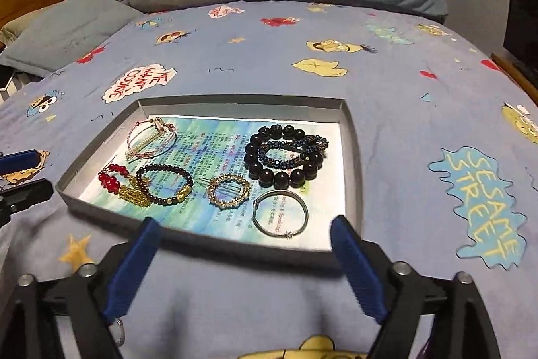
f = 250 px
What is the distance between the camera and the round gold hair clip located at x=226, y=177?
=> I'd say 24.0 cm.
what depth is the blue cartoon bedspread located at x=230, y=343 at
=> Close to 13.3 cm.
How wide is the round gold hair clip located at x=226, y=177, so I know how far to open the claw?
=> 4.0 cm, roughly.
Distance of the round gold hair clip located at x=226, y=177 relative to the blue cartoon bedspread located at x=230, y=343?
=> That's roughly 15.2 cm.
